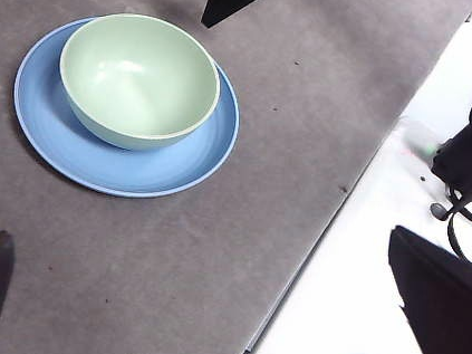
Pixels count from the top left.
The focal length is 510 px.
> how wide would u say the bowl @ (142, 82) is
13.8cm
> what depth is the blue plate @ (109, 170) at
42.7cm
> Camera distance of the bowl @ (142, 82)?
48.7cm
